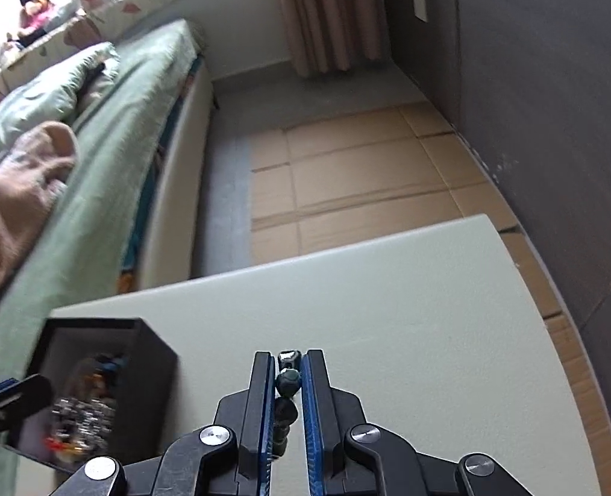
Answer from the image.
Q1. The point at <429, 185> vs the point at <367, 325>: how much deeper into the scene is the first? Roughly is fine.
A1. About 71 cm.

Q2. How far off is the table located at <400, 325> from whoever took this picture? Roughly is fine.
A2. About 25 cm.

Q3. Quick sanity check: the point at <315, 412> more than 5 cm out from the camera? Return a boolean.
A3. True

